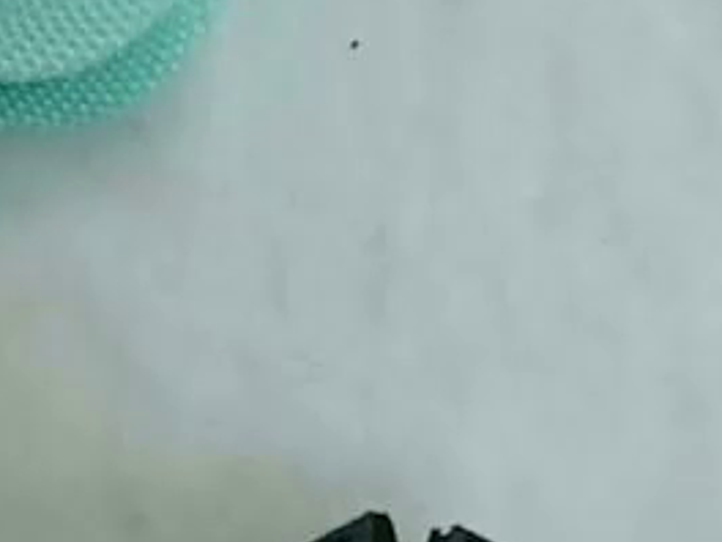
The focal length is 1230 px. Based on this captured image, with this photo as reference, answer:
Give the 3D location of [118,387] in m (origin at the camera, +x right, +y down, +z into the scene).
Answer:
(-0.031, 0.015, 0.163)

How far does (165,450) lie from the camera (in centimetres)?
16.1

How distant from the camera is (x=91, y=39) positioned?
0.160m

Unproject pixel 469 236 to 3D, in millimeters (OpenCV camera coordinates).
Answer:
(14, -5, 164)

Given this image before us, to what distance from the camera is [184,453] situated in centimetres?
16.1

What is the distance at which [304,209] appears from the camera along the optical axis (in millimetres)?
166

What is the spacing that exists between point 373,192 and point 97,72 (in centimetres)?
3.8

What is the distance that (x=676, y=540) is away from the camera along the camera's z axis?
0.507ft

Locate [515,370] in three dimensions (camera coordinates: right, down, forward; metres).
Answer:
(0.020, 0.013, 0.160)

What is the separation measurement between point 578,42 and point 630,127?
13 millimetres

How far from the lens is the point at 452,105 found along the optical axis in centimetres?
16.7

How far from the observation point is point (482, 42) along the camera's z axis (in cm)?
16.9

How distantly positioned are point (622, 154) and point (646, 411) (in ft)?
0.113

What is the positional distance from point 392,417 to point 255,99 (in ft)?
0.150

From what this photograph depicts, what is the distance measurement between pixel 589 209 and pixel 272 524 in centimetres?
5.9

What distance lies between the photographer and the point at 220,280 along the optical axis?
0.165m

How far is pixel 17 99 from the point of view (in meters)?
0.165
